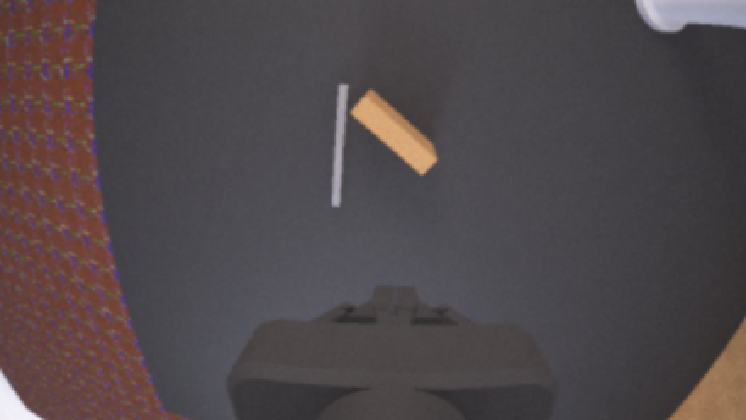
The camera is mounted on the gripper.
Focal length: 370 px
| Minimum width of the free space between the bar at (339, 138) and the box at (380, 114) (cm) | 1.2 |
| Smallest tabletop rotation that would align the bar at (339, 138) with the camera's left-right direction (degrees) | 85 |
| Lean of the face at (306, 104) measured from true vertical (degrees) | 90 |
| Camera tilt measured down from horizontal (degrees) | 65 |
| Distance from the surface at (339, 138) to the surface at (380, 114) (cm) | 8.5 |
